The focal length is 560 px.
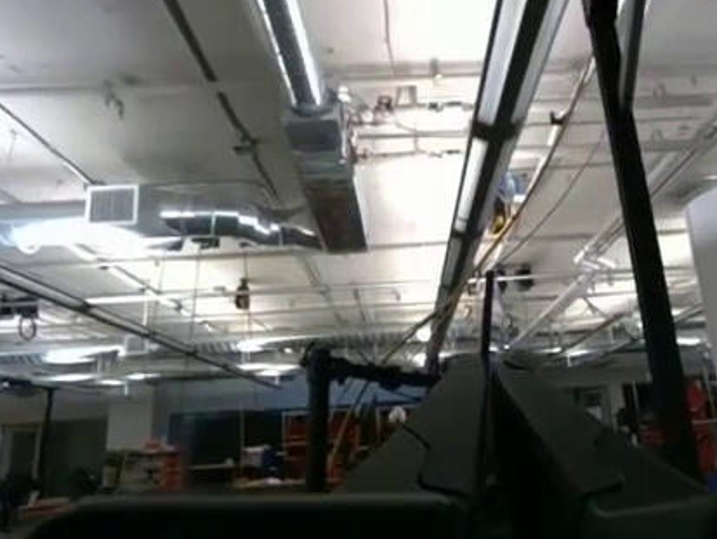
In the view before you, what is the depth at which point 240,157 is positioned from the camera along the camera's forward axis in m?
3.202

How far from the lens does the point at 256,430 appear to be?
4806 millimetres

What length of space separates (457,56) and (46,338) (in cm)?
435.4

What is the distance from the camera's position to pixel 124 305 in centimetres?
502.4

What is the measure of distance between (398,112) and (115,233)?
5.466 feet

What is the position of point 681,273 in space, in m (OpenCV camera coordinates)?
(2.575, 0.032, 4.180)

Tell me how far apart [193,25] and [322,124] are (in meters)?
0.625

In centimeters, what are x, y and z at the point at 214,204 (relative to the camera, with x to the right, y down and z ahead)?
(-78.1, -35.8, 325.2)

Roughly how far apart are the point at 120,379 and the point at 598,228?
162.54 inches

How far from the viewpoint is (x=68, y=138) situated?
3.048m

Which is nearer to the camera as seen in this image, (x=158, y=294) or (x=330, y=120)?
(x=330, y=120)

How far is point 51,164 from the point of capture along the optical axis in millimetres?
3243

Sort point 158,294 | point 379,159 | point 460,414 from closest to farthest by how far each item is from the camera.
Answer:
point 460,414
point 379,159
point 158,294

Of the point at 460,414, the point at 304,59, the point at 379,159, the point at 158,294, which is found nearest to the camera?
the point at 460,414

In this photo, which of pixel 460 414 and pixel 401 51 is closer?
pixel 460 414

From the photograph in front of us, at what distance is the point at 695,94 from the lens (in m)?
2.521

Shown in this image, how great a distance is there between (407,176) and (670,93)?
1.442m

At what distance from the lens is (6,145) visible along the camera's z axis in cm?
308.4

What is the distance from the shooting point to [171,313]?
513.6 centimetres

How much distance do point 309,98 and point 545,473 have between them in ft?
7.915

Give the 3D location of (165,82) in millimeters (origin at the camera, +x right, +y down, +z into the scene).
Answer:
(-852, -837, 2674)

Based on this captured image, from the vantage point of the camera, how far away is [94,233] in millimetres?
3282

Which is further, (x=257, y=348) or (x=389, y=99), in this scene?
(x=257, y=348)
